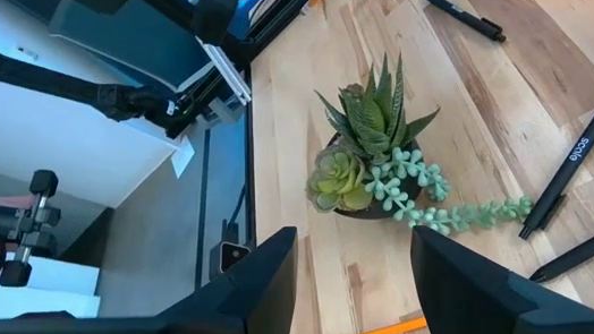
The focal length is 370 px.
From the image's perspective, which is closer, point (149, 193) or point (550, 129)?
point (550, 129)

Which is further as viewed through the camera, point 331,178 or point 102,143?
point 102,143

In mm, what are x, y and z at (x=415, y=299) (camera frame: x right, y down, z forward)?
(100, 112, 299)

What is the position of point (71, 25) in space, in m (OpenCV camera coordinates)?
(-0.811, -0.512, 1.400)

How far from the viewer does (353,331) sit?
13.08 inches

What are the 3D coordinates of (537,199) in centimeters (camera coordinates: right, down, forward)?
(17.9, 2.4, 25.9)

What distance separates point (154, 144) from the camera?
10.566ft

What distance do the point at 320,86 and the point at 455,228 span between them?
0.992ft

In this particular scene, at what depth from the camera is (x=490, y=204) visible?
0.912 feet

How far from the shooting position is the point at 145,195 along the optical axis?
339.0 cm

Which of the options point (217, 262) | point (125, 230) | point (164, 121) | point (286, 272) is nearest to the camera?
point (286, 272)

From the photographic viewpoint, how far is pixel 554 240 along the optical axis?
24.0 centimetres

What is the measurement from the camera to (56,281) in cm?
314.9

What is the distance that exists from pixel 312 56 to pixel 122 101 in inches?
16.52

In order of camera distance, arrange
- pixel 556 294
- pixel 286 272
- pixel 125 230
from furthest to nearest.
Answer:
pixel 125 230, pixel 286 272, pixel 556 294

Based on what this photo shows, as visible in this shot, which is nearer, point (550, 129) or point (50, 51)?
point (550, 129)

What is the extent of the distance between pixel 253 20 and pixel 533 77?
0.58 metres

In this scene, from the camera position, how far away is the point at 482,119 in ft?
1.04

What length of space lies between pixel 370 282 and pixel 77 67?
3095 mm

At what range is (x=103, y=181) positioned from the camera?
135.54 inches

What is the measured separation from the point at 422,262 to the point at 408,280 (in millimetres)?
237

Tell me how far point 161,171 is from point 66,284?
1.22 meters

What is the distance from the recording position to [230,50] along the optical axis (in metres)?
0.71
